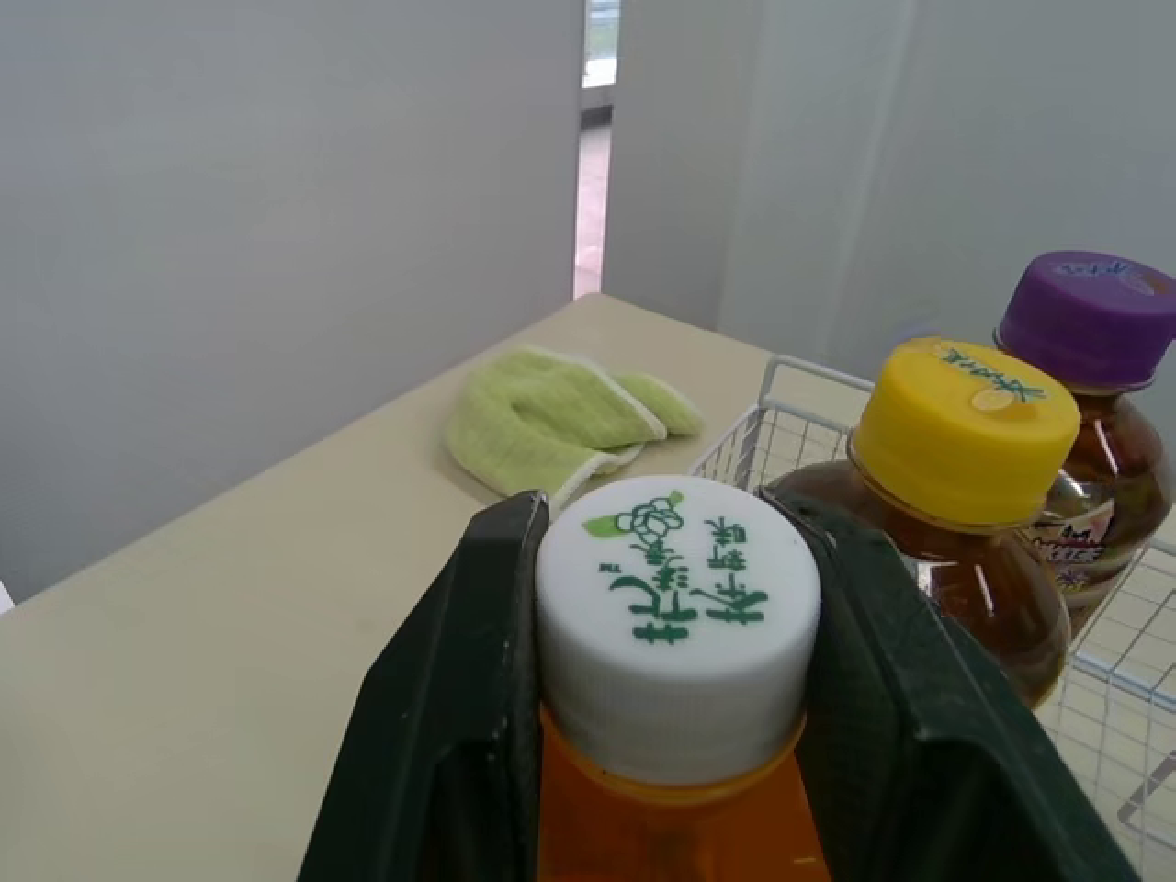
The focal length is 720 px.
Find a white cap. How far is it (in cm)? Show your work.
Location: (680, 587)
Edges: (678, 476), (678, 783)
Span in pixels = 783 - 476 = 307 px
Real span ~ 3.4 cm
Depth = focal length * real span / span in pixels = 720 * 3.4 / 307 = 8.0 cm
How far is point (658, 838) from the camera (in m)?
0.079
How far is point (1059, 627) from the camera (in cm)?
12.3
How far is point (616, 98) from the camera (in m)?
0.994
